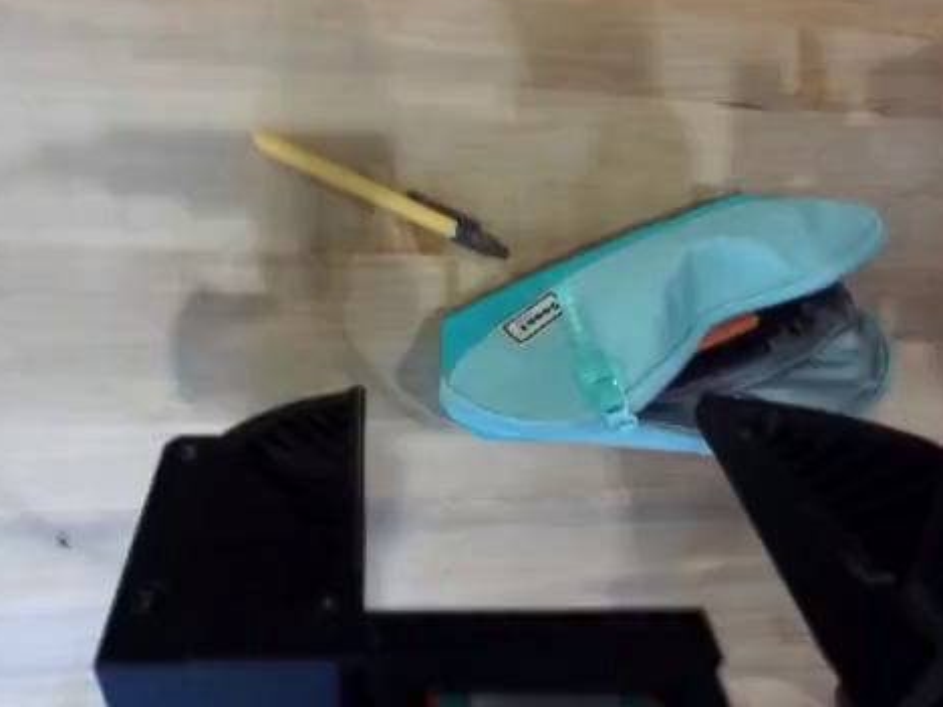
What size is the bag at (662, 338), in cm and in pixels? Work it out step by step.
Real size ~ 23.0 cm
Edges: (439, 394), (848, 292)
Size in pixels = sqrt((848 - 439)**2 + (394 - 292)**2) = 422 px
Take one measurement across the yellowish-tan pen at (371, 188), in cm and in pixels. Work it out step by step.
Real size ~ 14.5 cm
Edges: (254, 136), (506, 249)
Size in pixels = sqrt((506 - 254)**2 + (249 - 136)**2) = 276 px
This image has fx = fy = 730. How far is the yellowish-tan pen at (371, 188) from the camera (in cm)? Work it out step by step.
Distance = focal length * real size / size in pixels = 730 * 14.5 / 276 = 38.4 cm
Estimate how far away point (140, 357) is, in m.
0.371
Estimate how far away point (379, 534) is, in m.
0.415
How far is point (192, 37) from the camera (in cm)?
35.7
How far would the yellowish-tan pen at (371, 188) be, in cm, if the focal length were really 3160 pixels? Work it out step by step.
Distance = focal length * real size / size in pixels = 3160 * 14.5 / 276 = 166.0 cm
